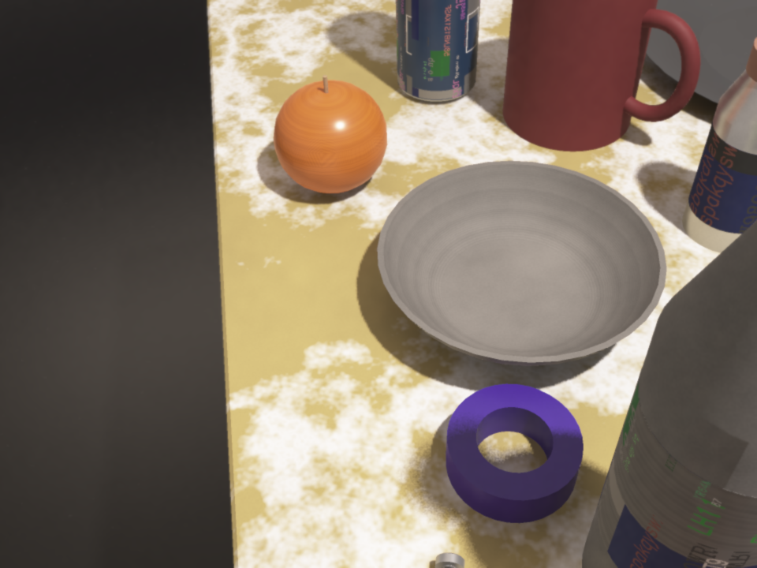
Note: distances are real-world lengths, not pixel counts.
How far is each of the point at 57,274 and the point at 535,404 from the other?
1.333 meters

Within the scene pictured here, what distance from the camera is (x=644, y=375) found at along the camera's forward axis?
0.766ft

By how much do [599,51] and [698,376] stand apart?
0.293m

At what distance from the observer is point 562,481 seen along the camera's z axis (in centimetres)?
32.8

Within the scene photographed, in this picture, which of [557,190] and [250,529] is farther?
[557,190]

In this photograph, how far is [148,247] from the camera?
1553mm

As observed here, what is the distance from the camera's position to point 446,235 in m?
0.440

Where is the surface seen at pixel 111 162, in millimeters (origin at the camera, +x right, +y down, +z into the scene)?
(-566, -258, 1737)

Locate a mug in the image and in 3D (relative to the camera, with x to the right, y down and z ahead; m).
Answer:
(587,70), at (0.118, -0.120, 0.461)

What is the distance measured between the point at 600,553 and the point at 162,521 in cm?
98.2

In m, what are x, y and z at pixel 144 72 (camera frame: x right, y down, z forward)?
(-0.563, -0.510, 1.974)

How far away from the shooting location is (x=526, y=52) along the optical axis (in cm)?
47.3

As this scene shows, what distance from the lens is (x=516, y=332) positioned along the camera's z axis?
40.1 centimetres

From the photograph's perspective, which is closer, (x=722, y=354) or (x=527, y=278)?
(x=722, y=354)

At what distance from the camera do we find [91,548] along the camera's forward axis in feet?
3.737

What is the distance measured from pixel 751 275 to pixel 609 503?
4.50 inches

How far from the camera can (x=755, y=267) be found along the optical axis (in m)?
0.190
